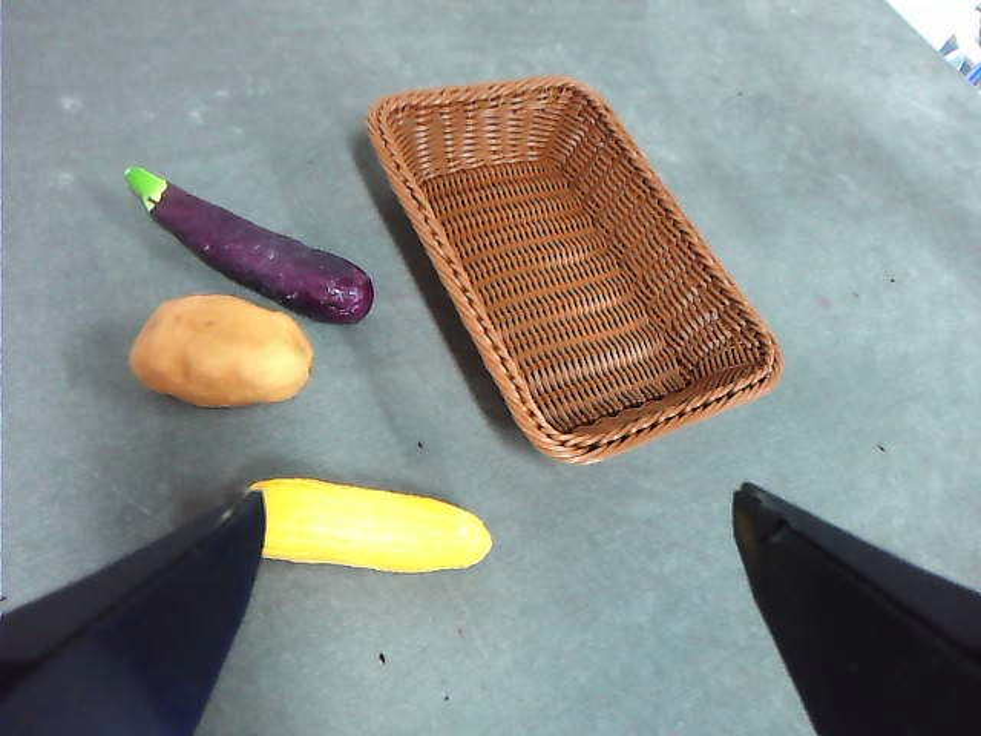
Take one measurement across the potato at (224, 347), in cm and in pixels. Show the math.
Physical span ≈ 6.0 cm
Edge pixels: (206, 404), (241, 300)
Span in the image = √((241 − 206)² + (404 − 300)²) = 110 px
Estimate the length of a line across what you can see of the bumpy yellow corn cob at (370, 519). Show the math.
Physical span ≈ 3.9 cm
Edge pixels: (366, 567), (374, 489)
Span in the image = √((374 − 366)² + (567 − 489)²) = 78 px
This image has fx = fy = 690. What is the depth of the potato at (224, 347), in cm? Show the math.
Distance = focal length × physical span / span in the image = 690 × 6.0 / 110 = 37.6 cm
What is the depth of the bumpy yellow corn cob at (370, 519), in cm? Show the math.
Distance = focal length × physical span / span in the image = 690 × 3.9 / 78 = 34.5 cm
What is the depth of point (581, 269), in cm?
52.7
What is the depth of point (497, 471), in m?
0.43
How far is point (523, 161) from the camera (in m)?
0.57
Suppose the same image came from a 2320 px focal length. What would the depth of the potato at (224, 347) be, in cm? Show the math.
Distance = focal length × physical span / span in the image = 2320 × 6.0 / 110 = 126.5 cm
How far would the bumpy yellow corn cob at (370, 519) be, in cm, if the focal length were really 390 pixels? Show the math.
Distance = focal length × physical span / span in the image = 390 × 3.9 / 78 = 19.5 cm
